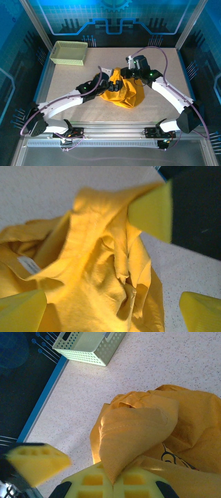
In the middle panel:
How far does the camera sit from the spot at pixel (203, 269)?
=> 0.447 m
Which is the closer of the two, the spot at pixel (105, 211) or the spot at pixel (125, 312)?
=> the spot at pixel (105, 211)
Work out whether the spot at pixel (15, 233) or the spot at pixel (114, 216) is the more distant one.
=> the spot at pixel (15, 233)
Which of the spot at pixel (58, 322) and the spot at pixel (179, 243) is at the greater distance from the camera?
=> the spot at pixel (58, 322)
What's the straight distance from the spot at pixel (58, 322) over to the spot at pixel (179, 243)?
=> 0.219 m
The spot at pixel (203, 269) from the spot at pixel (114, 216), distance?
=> 0.468 m
